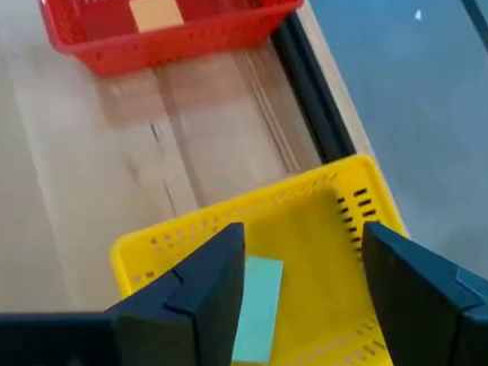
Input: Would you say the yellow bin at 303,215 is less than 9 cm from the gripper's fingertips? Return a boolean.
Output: False
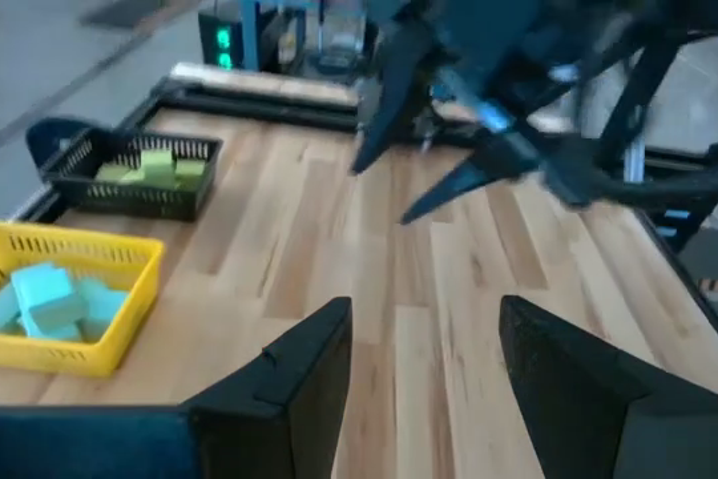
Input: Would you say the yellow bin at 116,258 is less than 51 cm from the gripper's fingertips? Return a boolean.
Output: True
